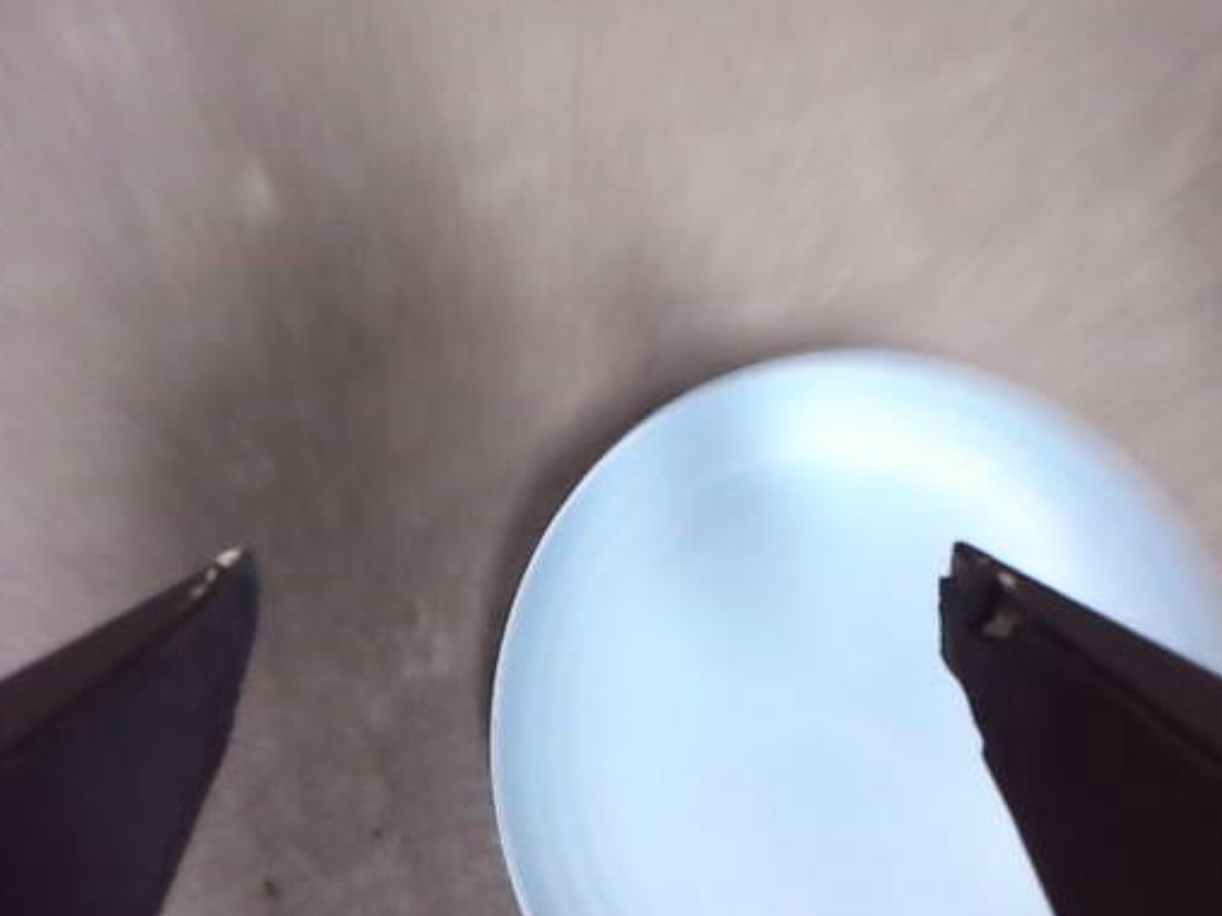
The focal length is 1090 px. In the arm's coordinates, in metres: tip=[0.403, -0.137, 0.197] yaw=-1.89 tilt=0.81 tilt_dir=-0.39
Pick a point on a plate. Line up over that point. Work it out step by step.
Plate: at (736, 741)
Going straight down, the gripper lands at: (553, 755)
Error right in the picture ≈ 0.050 m
Error up in the picture ≈ 0.004 m
Picture right, in the arm's axes = (cos(yaw), sin(yaw)) = (cos(-1.89), sin(-1.89)) = (-0.314, -0.949)
Picture up, in the arm's axes = (-sin(yaw), cos(yaw)) = (0.949, -0.314)
Move = error right · picture right + error up · picture up = 0.050 · (-0.314, -0.949) + 0.004 · (0.949, -0.314) = (-0.012, -0.049) m
Target = tip + move = (0.403, -0.137) + (-0.012, -0.049) = (0.391, -0.186) m
Distance to move = √((-0.012)² + (-0.049)²) = 0.050 m
Lined up already (within 0.02 m)? 0.050 ≥ 0.02, so no
